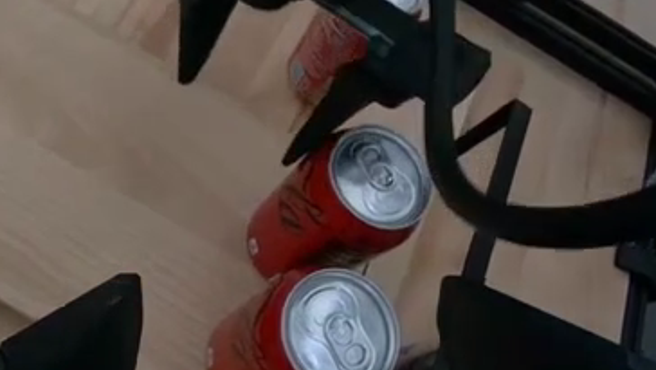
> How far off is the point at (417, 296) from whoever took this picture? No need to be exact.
That's 47 centimeters.
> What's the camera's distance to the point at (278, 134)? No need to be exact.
It's 42 centimeters away.
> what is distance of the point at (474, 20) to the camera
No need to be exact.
The point at (474, 20) sits about 62 centimeters away.
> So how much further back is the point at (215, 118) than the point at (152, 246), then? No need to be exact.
The point at (215, 118) is farther by 5 centimeters.
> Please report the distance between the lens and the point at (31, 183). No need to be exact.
Looks like 34 centimeters.
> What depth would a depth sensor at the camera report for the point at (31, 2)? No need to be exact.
Depth: 38 centimeters.
